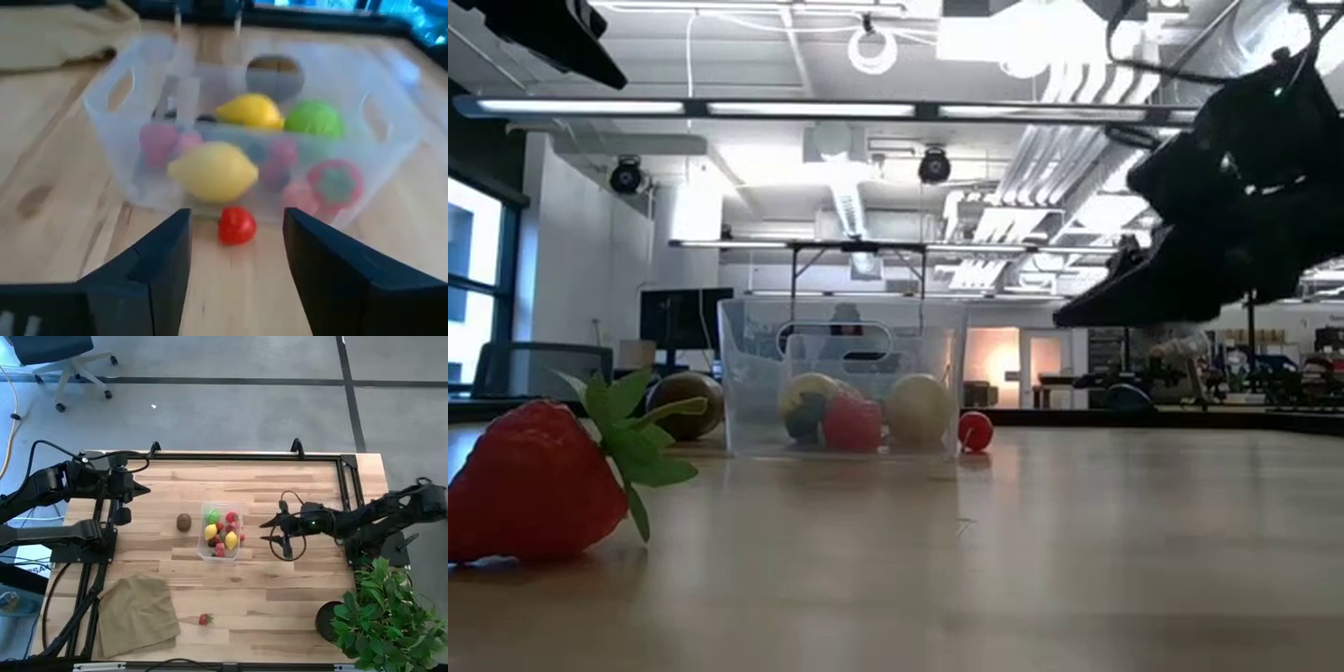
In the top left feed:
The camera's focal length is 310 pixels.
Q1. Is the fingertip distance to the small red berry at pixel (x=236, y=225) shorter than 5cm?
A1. No

